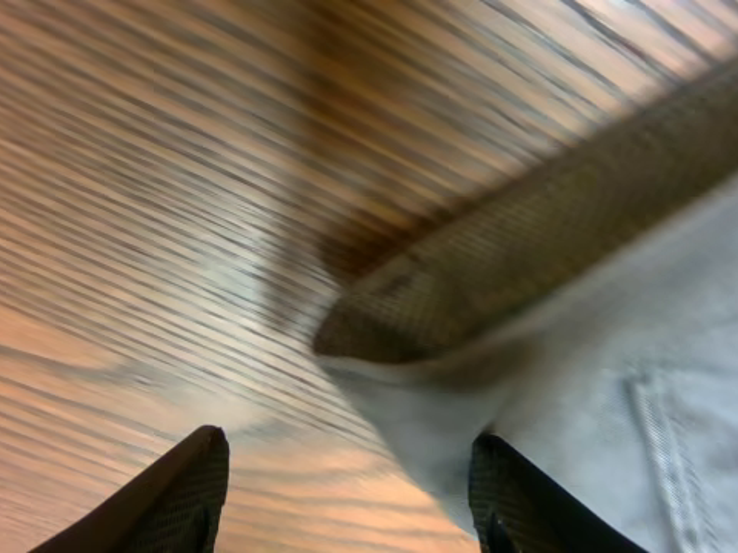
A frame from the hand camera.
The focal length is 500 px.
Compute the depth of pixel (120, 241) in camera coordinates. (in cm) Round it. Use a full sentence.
In this image, the depth of pixel (120, 241) is roughly 10 centimeters.
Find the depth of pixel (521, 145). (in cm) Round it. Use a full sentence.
Pixel (521, 145) sits 9 centimeters from the camera.
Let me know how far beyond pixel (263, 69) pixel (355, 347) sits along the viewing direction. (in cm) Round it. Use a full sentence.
Depth-wise, pixel (355, 347) exceeds pixel (263, 69) by 3 centimeters.
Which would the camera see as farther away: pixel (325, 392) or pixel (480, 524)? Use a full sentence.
Depth comparison of pixel (325, 392) and pixel (480, 524): the farther is pixel (325, 392).
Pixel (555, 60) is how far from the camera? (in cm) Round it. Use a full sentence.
From the viewpoint of this photo, pixel (555, 60) is 8 centimeters away.
